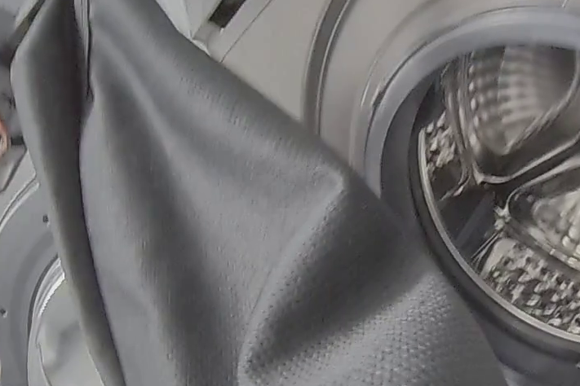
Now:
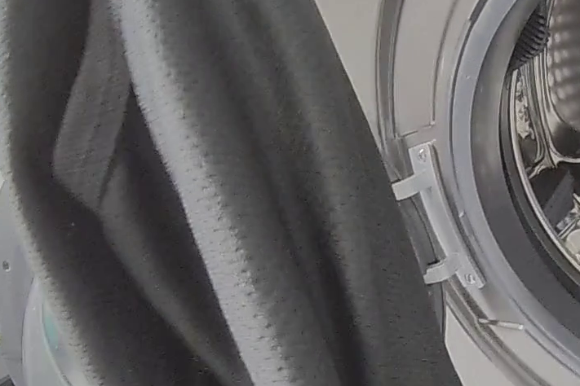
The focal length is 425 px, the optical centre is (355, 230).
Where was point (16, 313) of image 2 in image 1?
[16, 351]
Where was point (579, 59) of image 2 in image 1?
[495, 92]
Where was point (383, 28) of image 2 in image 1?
[309, 100]
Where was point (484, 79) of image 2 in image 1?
[390, 147]
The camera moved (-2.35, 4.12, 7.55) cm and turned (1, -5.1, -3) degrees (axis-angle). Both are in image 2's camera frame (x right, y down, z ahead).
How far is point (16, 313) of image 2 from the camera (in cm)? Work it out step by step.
In image 1: (16, 351)
Lens distortion: too large to triangulate
Depth ~ 33.6 cm
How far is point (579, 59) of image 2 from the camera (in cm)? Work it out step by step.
In image 1: (495, 92)
Lens distortion: too large to triangulate
Depth ~ 46.6 cm
